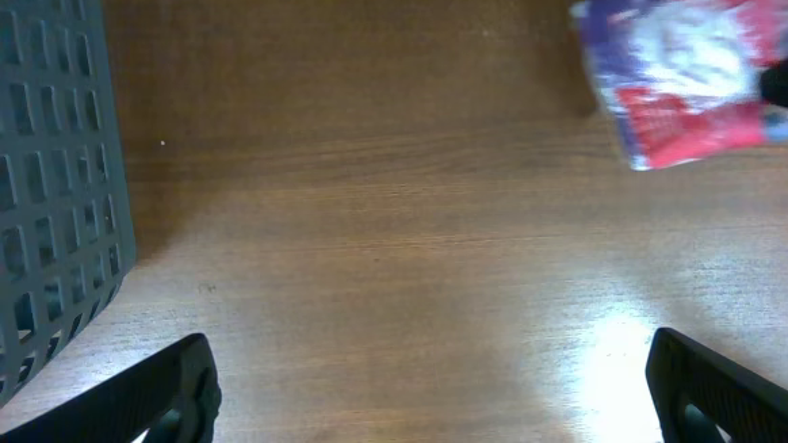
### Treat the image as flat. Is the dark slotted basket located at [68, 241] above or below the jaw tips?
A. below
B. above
B. above

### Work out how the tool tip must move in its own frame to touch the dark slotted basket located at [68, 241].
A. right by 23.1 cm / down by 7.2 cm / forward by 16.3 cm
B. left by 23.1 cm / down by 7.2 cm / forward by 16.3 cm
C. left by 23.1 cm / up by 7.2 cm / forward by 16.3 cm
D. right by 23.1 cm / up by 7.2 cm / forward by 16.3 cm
B. left by 23.1 cm / down by 7.2 cm / forward by 16.3 cm

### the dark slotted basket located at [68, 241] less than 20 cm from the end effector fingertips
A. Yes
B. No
B. No

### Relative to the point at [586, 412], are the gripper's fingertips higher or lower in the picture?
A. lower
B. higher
B. higher

